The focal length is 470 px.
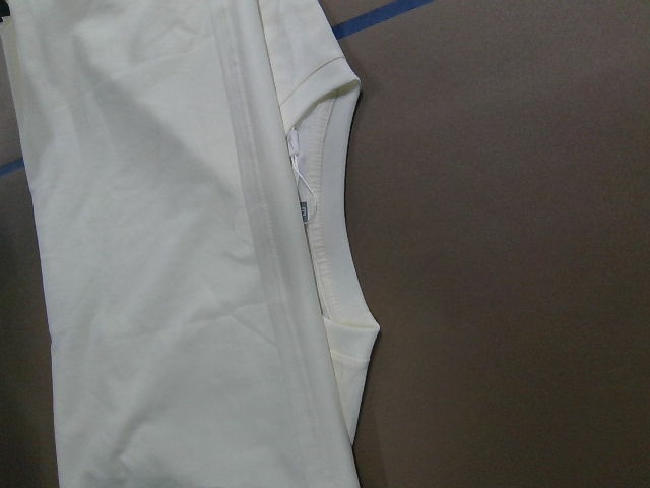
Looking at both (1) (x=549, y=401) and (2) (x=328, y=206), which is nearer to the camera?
(1) (x=549, y=401)

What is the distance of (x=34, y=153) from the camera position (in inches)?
17.63

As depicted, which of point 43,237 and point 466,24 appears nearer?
point 466,24

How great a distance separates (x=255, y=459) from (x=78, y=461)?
0.184m

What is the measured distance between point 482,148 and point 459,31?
0.075m

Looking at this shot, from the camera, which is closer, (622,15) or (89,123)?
(622,15)

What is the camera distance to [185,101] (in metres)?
0.371

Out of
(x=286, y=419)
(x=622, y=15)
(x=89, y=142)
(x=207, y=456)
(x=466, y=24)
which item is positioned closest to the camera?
(x=622, y=15)

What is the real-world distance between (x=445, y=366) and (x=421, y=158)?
131 millimetres

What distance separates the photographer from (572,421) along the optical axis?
0.262 meters

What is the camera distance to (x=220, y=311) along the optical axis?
356 mm

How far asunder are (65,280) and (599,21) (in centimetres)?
45.0

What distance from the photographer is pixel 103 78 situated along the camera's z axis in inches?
16.22

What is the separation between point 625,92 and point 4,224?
20.97 inches

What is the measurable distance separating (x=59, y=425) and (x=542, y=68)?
47.9 centimetres

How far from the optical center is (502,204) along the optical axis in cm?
27.8

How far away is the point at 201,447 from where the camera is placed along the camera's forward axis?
14.11 inches

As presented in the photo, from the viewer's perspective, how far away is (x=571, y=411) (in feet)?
0.859

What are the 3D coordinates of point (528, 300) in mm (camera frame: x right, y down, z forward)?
(117, 33, 272)

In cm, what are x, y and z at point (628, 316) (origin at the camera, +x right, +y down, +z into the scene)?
(16.2, 4.0, 25.2)

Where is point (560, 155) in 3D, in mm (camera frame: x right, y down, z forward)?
(133, -50, 266)

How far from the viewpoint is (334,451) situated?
31.5 centimetres

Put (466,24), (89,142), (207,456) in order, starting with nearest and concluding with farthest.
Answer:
1. (466,24)
2. (207,456)
3. (89,142)
